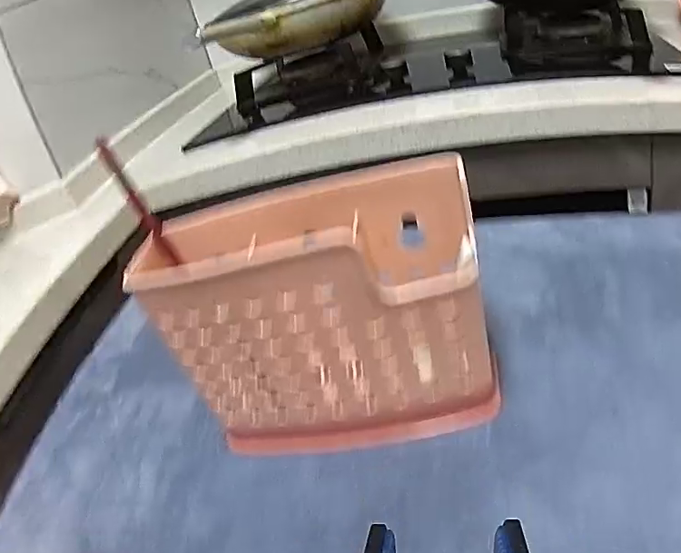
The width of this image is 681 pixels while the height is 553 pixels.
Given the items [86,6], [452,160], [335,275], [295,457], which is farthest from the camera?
[86,6]

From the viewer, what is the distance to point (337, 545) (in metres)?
0.284

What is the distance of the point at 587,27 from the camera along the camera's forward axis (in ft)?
2.536

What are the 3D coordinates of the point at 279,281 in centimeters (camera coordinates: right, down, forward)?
(-3.0, 0.2, 27.5)

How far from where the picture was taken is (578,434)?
0.292 m

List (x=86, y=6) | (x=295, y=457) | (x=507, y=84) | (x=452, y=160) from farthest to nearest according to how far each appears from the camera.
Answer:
(x=86, y=6), (x=507, y=84), (x=295, y=457), (x=452, y=160)

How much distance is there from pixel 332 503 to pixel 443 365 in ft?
0.340

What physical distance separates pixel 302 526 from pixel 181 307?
0.142 m

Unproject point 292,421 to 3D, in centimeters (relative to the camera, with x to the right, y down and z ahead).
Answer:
(-3.0, 8.8, 33.8)

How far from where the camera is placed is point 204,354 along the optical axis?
0.316 metres

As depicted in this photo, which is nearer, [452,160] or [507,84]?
[452,160]

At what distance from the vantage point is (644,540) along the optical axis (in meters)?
0.225

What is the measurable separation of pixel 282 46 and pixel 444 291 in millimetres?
705

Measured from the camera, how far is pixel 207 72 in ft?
4.064

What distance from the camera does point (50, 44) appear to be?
30.56 inches

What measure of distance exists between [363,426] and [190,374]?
0.364 feet

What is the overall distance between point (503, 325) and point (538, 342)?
3.2cm

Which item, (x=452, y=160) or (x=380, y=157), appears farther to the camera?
(x=380, y=157)

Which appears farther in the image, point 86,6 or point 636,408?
point 86,6

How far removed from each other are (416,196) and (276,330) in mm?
104

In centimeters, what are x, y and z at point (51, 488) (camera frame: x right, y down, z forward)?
(-25.0, 15.8, 40.4)

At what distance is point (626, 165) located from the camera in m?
0.616

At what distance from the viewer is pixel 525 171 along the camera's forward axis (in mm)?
654
